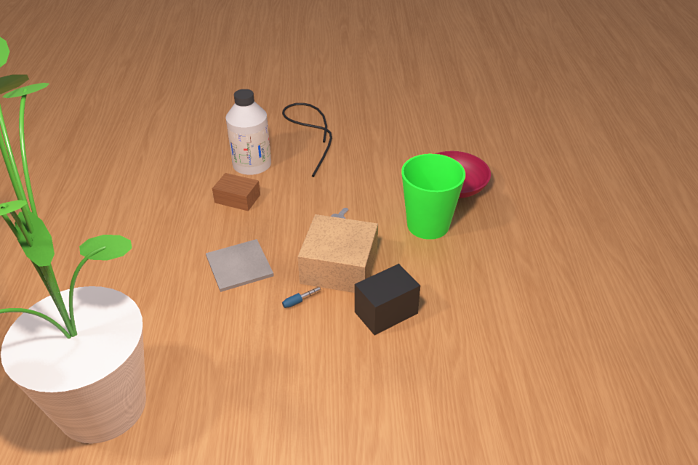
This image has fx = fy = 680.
[request] Give me the range from the camera to the block at pixel <387, 298>.
[reply] 82.8 centimeters
[request] Give me the range from the camera to the tile at pixel <239, 265>.
[reply] 93.8 centimeters
[request] Give me the range from the camera to the bottle at pixel <248, 134>.
[reply] 105.1 centimeters
[request] Give me the range from the camera to point <230, 267>.
[reply] 93.6 centimeters
[request] Give me the range from the camera to point <607, 209>.
[reply] 103.3 centimeters
[request] Give me the range from the camera to point <227, 100>.
[reply] 127.2 centimeters
[request] Give the depth of point <460, 161> relative to the camera.
[reply] 109.9 centimeters
[request] Tell me whether point <105, 407> is closer to the camera than point <218, 120>.
[reply] Yep
